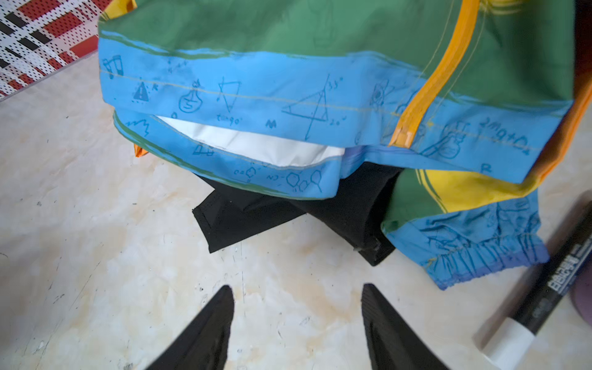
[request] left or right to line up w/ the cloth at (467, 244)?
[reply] right
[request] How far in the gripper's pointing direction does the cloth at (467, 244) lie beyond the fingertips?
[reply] 5.5 cm
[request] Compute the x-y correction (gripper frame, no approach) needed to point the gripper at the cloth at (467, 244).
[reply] 12.7 cm right and 2.2 cm down
